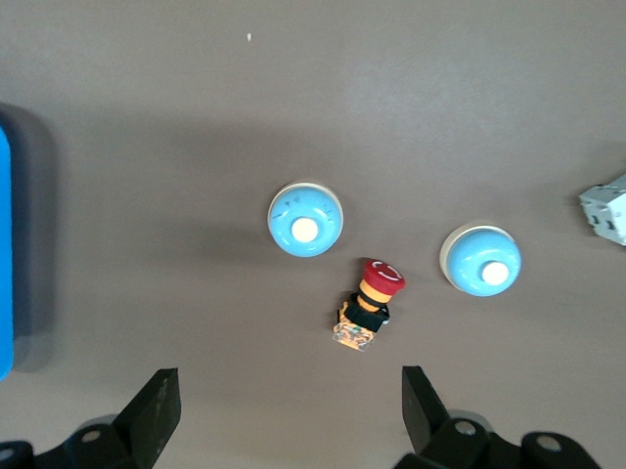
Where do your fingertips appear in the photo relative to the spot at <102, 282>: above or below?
The fingertips appear below the spot at <102, 282> in the photo.
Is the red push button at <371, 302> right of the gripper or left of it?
To bring the tool in line with the red push button at <371, 302>, nudge it right.
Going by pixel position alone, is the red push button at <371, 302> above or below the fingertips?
In the camera image, the red push button at <371, 302> is above the fingertips.
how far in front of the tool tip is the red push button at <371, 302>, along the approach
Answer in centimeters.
The red push button at <371, 302> lies ahead of the gripper tips, along the gripper axis, by 16.0 centimeters.
